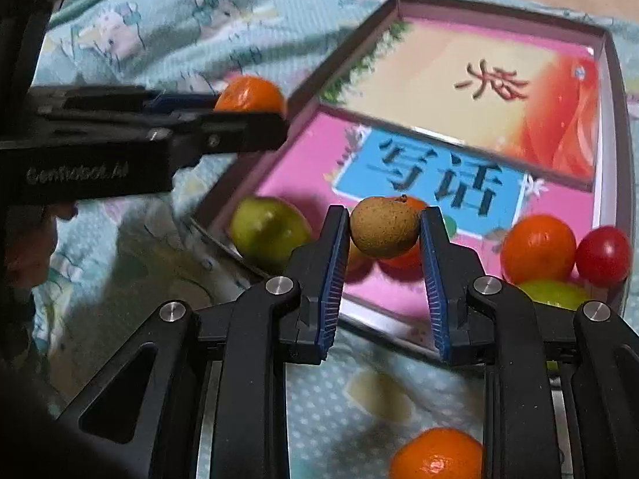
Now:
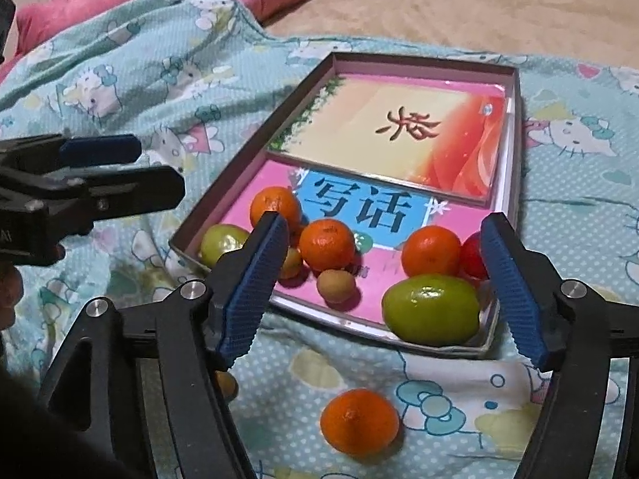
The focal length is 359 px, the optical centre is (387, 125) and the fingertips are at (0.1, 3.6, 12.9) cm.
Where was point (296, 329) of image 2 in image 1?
[358, 345]
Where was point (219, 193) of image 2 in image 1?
[257, 153]
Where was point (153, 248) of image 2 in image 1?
[171, 222]
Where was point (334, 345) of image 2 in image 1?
[413, 371]
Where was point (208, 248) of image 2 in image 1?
[241, 227]
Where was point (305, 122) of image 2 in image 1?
[366, 70]
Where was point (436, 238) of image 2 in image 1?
[551, 232]
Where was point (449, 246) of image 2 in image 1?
[565, 243]
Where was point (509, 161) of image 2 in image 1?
[611, 137]
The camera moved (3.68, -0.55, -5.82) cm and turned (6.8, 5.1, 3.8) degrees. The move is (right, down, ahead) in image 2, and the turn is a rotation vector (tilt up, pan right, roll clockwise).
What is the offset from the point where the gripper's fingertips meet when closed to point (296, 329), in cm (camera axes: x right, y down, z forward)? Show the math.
Match in image 1: (358, 345)
Lens distortion: large, but it mostly cancels out here
Corrected for the turn = (358, 345) rotated by (-6.8, -5.1, -3.8) degrees = (339, 414)
Disparity in y = 414 - 329 = 85 px
Pixels from centre = 414 - 125 = 289 px
Depth = (focal length * move down - pixels from centre * move ahead) / disparity = (359 * (-0.55) - 289 * (-5.82)) / 85 = (-197.45 - (-1681.98)) / 85 = 1484.53 / 85 = 17.5 cm
Right of the camera ≈ -5.1 cm
Down from the camera ≈ 11.6 cm
Offset = (right, down, depth) - fingertips = (-5.1, 11.6, 17.5) - (0.1, 3.6, 12.9) = (-5.2, 8.0, 4.6) cm
Would the fingertips close on that exact spot? no
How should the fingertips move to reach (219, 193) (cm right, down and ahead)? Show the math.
Match in image 1: (257, 153)
Lens distortion: too large to triangulate
Estimated depth ≈ 27.3 cm
Right of the camera ≈ -14.0 cm
Down from the camera ≈ 5.7 cm
Offset = (right, down, depth) - fingertips = (-14.0, 5.7, 27.3) - (0.1, 3.6, 12.9) = (-14.1, 2.1, 14.4) cm
Would the fingertips close on that exact spot? no
